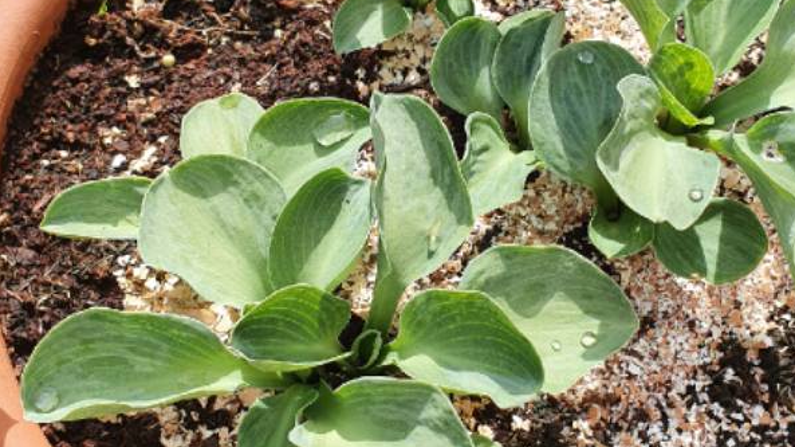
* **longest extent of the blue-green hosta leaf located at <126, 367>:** 0.066 m
